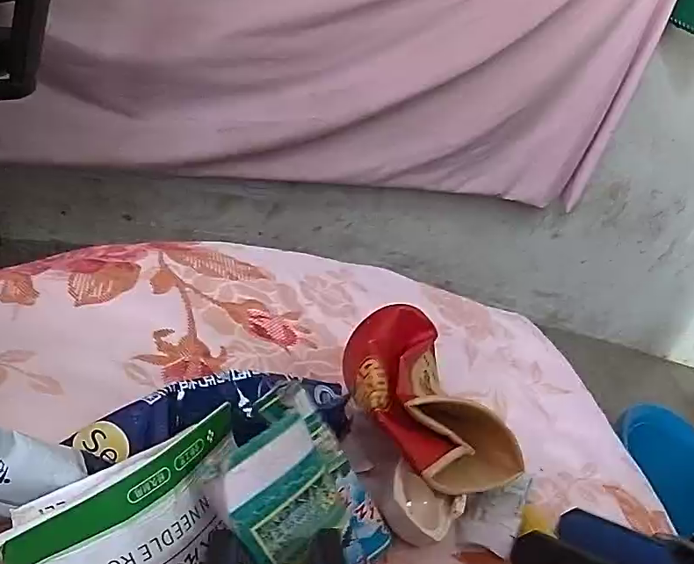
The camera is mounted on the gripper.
Checking: how far is the crinkly green packet at (x=284, y=512) from my camera right now? Report lengths in inches. No need to be exact.
Around 5 inches.
How far away from the viewer does point (x=445, y=218) sit? Report lengths in inches. No need to be exact.
Around 52 inches.
distance from camera to point (x=484, y=300)? Report lengths in inches. No need to be exact.
Around 61 inches.
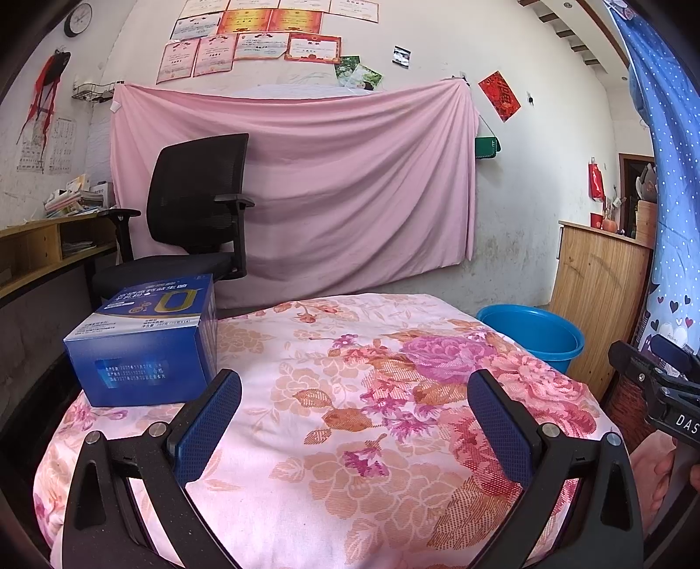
Checking: how far is the pink sheet at (x=306, y=184) from my camera right now? Report lengths in inches. No need to be exact.
Around 43 inches.
How far away from the viewer does point (x=491, y=132) sit? Report lengths in inches. No need to be exact.
Around 51 inches.
distance from camera to the blue carton at (x=145, y=342)? Report lengths in inches. No need to be exact.
Around 7 inches.
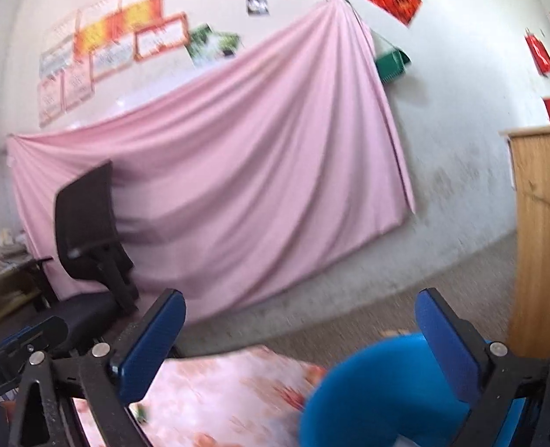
Checking: how far is point (x=241, y=265) from my camera right now? Report lengths in inches. No need to be exact.
Around 43 inches.
How far away from the viewer does the blue bucket at (x=345, y=410) sit? Report lengths in inches. No need to be exact.
Around 12 inches.
distance from camera to point (x=423, y=123)? Report lengths in inches. No need to be exact.
Around 44 inches.
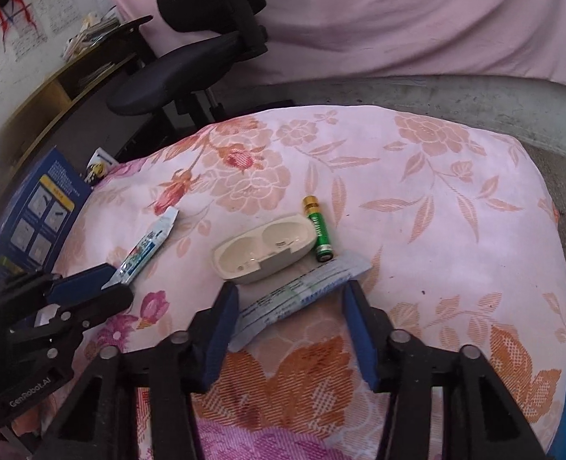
Checking: how far is point (x=495, y=224) from my camera right now? Report lengths in inches. No need to be exact.
Around 4 inches.
How far away from the viewer does the sachet at (x=149, y=245) sit? Report lengths in inches. No need to be exact.
Around 6 inches.
distance from camera to the cream two-well tray at (x=265, y=248)? Report lengths in inches. No need to be exact.
Around 5 inches.
